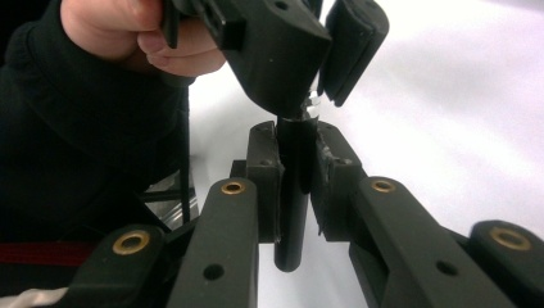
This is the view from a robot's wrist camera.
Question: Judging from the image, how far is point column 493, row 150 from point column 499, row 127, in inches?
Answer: My estimate is 0.6 in.

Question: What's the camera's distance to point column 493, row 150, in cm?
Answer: Somewhere near 14.9 cm.

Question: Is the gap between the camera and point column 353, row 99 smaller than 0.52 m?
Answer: Yes

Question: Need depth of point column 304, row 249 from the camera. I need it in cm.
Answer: It's about 18.0 cm away.

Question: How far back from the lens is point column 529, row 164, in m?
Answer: It's roughly 0.137 m from the lens.

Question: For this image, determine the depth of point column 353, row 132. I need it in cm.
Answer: It's about 21.2 cm away.

